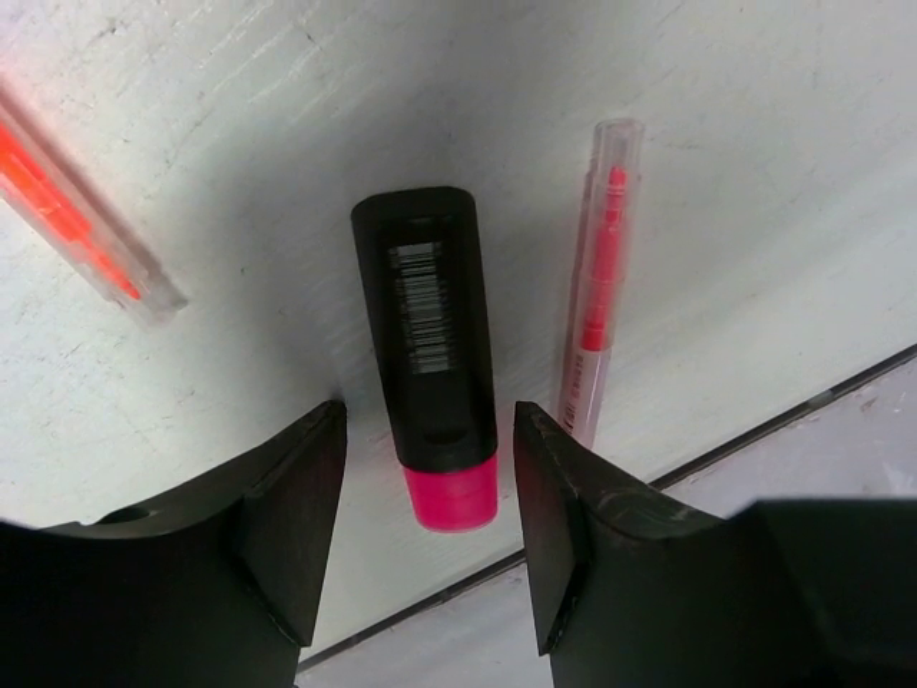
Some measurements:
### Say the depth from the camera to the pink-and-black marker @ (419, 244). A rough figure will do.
Around 0.11 m

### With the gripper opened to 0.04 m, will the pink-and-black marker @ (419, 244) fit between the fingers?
Yes

